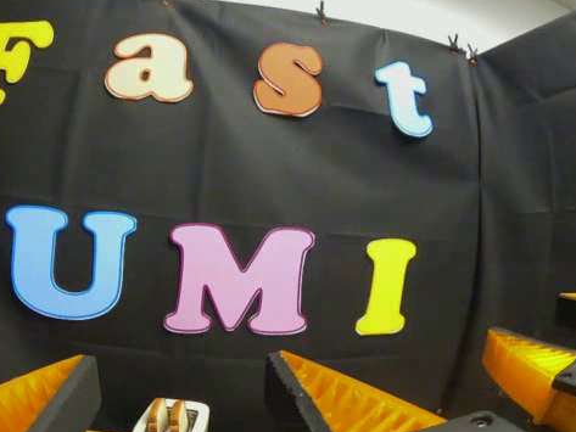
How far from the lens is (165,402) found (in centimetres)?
69.6

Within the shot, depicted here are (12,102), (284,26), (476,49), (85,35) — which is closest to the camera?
(12,102)

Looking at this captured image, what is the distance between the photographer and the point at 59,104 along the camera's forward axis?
34.39 inches

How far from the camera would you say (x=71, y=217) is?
0.859 metres

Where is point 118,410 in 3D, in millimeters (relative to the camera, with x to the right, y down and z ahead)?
(-389, 579, 822)

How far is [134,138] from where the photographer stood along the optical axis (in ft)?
3.036

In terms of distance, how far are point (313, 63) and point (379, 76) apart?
0.672 feet

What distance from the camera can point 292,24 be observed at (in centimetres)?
108.9

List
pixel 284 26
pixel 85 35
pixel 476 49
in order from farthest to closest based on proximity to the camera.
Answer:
1. pixel 476 49
2. pixel 284 26
3. pixel 85 35

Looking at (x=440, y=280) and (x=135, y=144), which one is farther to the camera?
(x=440, y=280)

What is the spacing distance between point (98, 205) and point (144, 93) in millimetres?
362

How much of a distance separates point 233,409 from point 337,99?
99.7 cm

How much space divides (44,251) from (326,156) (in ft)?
2.572

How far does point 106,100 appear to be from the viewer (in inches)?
35.99

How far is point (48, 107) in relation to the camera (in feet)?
2.832

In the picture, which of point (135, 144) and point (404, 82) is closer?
point (135, 144)

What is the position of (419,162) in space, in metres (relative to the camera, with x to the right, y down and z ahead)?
(0.394, -0.167, 1.110)

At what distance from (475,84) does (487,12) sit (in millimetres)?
744

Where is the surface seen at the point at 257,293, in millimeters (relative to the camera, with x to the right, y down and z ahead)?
(-70, 221, 966)

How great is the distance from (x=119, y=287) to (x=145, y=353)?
0.656ft

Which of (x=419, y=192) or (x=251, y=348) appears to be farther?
(x=419, y=192)

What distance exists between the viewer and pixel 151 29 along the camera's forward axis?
0.975 metres

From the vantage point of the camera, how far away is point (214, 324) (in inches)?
36.64
